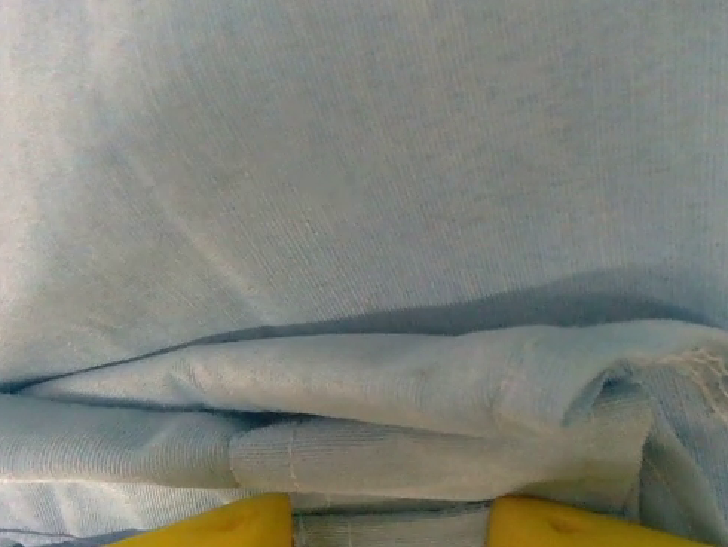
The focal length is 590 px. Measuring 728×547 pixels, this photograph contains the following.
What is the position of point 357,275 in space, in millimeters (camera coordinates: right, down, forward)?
(-1, 0, 89)

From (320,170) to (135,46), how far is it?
29mm

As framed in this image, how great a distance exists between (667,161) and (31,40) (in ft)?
0.291

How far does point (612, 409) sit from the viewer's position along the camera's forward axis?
0.078m

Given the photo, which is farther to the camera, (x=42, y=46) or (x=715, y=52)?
(x=42, y=46)

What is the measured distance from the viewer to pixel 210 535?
0.075 metres

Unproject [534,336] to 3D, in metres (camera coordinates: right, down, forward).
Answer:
(0.024, 0.009, 0.079)

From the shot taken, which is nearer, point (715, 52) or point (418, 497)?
point (715, 52)

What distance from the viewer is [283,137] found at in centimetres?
8.3

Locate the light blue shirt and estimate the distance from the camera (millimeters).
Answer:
(378,161), 82 millimeters

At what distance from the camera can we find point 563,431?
76mm

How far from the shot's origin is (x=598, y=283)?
8.2 cm

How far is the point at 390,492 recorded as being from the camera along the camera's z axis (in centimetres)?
8.9

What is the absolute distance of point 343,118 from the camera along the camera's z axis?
0.081 meters

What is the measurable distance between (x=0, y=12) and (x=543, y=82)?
0.246ft

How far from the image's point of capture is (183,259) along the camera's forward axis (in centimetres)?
9.3

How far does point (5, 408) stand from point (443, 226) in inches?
3.38

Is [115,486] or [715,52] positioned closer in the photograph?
[715,52]
